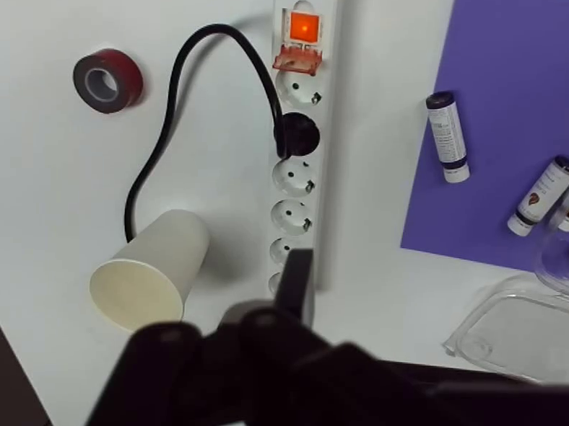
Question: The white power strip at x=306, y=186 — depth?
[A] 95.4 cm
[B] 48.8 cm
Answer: B

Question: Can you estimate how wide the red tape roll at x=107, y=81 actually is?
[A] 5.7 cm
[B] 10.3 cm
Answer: A

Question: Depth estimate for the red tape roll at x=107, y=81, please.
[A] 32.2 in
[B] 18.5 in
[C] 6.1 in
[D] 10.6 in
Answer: B

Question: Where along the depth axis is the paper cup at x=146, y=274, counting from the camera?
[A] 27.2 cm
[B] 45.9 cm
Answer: B

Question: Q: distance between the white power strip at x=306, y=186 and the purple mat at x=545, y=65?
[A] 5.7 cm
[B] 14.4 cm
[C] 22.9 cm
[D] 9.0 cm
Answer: C

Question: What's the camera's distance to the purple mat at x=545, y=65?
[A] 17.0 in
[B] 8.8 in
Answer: A

